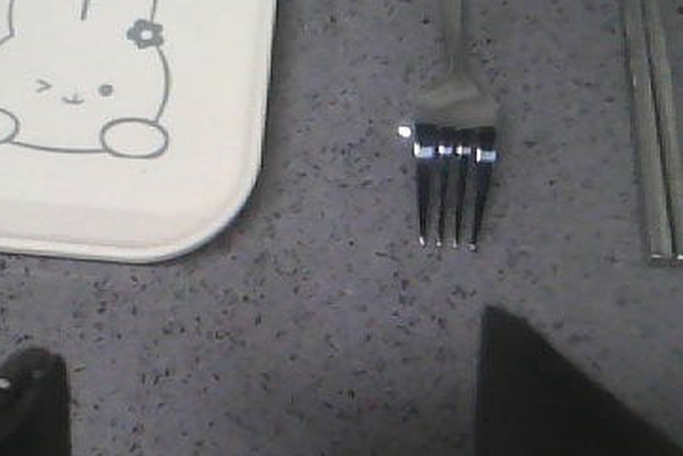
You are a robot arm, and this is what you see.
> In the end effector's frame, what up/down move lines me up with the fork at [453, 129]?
Move 2 centimeters down.
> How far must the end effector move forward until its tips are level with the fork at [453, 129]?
The fork at [453, 129]: 17 centimeters.
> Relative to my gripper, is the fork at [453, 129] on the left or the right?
Right, judging by the image.
